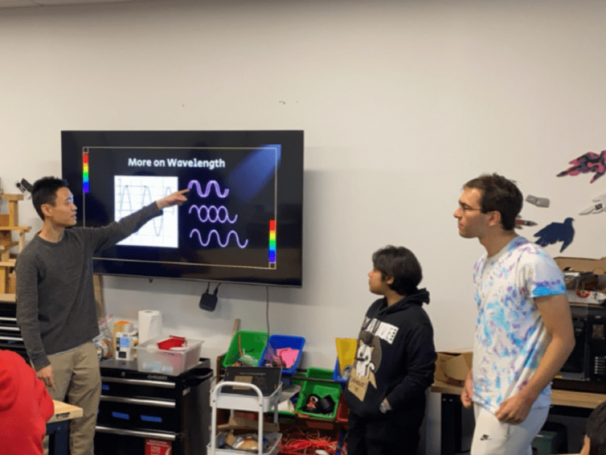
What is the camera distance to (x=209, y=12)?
13.7 ft

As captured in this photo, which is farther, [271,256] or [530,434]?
[271,256]

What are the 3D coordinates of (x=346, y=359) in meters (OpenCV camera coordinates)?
(0.24, 0.73, 3.85)

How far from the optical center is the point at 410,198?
12.9 feet

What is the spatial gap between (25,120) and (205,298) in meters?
1.70

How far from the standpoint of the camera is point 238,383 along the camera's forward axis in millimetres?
3332

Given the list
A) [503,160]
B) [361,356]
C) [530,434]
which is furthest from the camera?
[503,160]

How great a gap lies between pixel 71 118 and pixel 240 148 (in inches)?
49.4

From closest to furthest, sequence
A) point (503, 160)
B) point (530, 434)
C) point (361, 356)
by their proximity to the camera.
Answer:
1. point (530, 434)
2. point (361, 356)
3. point (503, 160)

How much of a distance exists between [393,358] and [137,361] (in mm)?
1649

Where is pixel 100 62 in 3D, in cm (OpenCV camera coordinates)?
(-128, -104, 434)

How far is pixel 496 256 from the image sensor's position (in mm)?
2425

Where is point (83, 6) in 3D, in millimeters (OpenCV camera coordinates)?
(-1389, -1396, 4354)

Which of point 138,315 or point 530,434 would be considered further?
point 138,315

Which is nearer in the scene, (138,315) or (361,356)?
(361,356)

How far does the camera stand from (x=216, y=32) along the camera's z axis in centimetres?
416

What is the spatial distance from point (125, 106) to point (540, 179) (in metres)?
2.48

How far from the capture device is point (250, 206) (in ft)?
12.9

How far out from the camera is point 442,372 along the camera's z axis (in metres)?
3.53

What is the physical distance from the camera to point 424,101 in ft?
12.7

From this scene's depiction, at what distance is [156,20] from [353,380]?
254 centimetres

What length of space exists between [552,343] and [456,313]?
1640 mm

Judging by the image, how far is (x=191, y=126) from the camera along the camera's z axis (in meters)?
4.23
